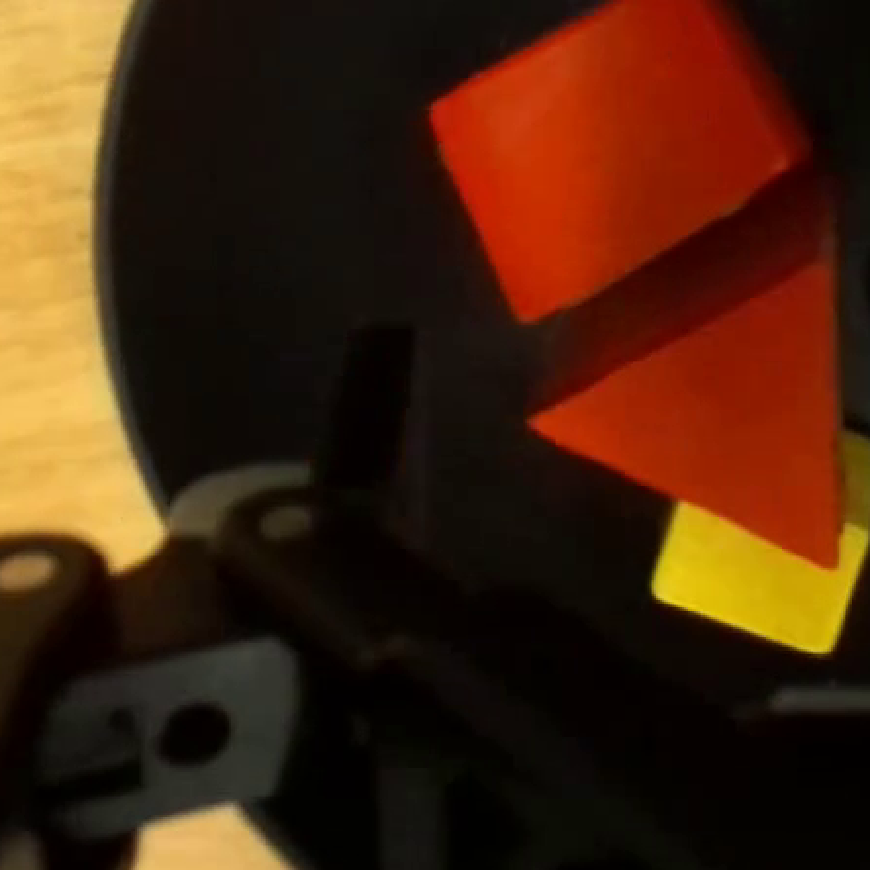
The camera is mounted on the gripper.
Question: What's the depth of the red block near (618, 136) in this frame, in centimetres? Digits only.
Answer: 17.9

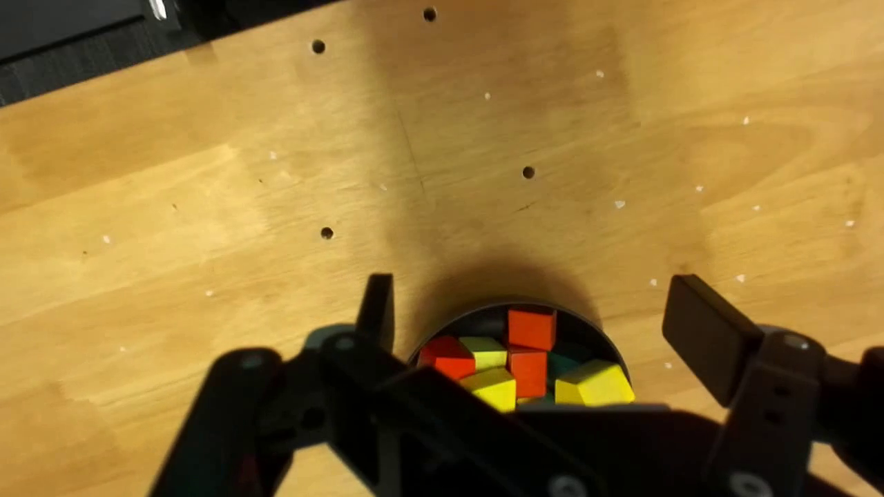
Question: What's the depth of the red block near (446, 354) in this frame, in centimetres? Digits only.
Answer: 37.6

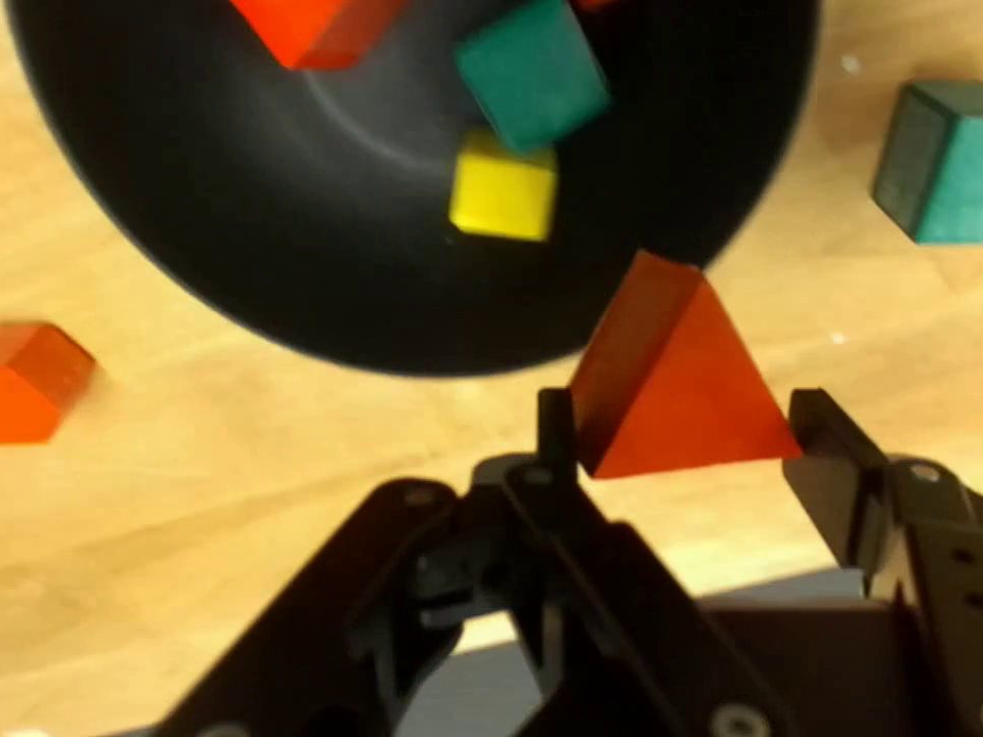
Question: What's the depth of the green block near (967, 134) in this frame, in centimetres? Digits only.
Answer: 21.0

